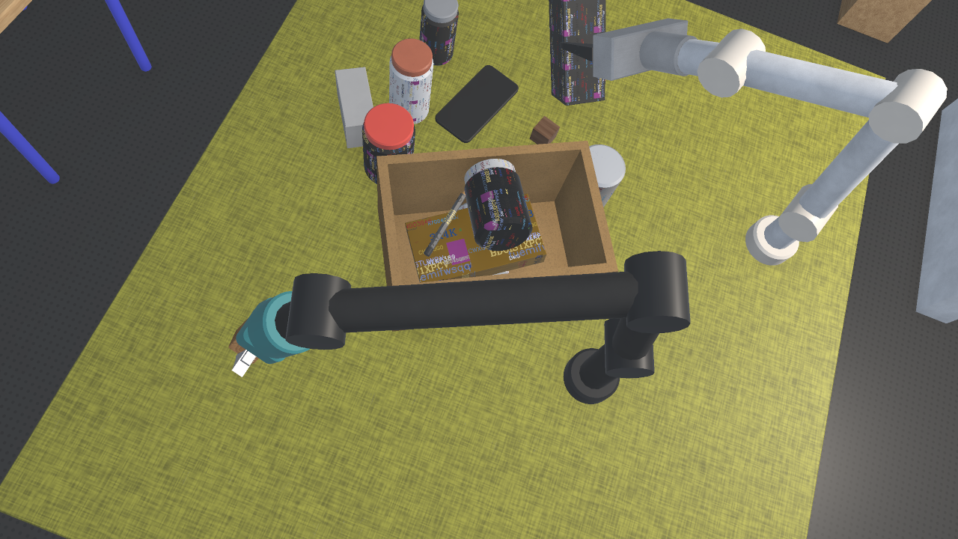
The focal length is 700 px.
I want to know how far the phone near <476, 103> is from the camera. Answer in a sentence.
That's 119.3 cm.
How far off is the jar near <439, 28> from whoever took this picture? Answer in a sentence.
The depth is 112.5 cm.
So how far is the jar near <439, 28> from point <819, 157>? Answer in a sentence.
That's roughly 70.8 cm.
